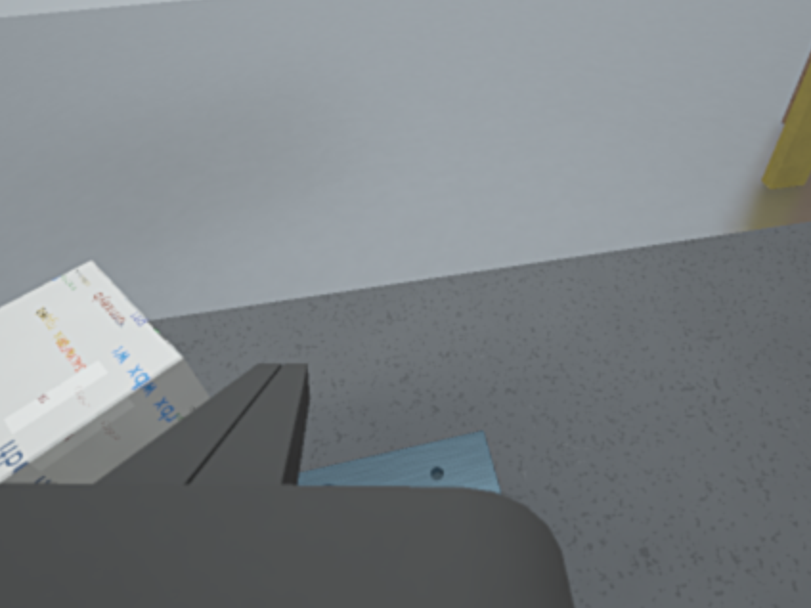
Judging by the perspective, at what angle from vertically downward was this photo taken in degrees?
43
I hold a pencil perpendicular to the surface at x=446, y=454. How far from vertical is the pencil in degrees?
0
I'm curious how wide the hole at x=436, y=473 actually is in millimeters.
6
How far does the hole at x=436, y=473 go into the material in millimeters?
6
